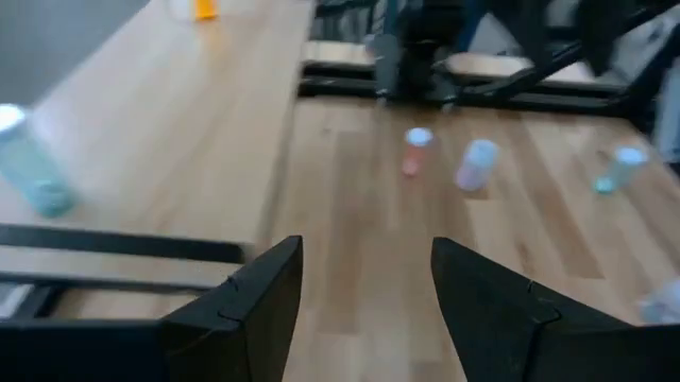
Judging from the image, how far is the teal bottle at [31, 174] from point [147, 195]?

55mm

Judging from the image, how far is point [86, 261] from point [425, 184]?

355mm

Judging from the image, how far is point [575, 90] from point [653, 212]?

247mm

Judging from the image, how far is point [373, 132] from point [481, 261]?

425mm

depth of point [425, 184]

436mm

